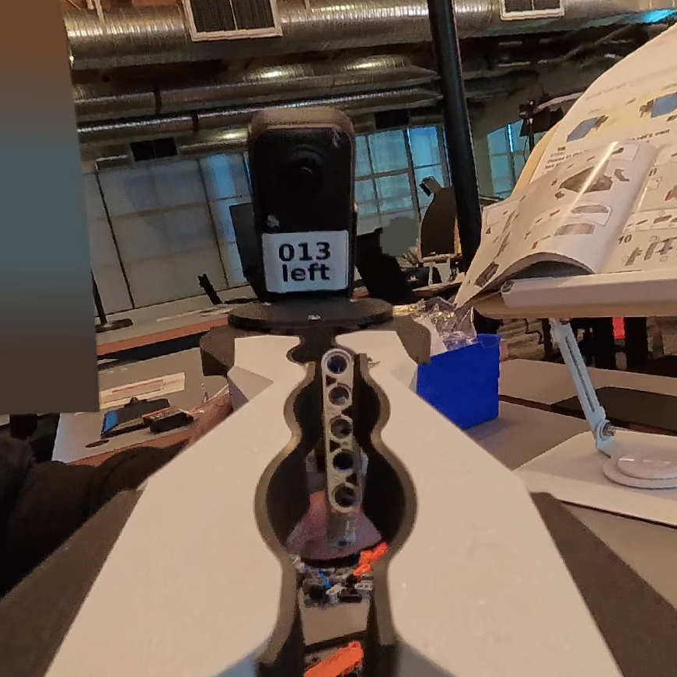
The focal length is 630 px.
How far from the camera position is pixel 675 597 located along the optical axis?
35.6 centimetres

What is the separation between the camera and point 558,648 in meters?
0.066

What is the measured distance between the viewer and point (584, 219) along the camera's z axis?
0.510 meters

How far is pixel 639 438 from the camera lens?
0.604 metres

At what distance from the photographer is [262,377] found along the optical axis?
0.643ft

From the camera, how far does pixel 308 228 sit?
291 millimetres

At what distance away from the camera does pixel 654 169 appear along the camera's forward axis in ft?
1.705
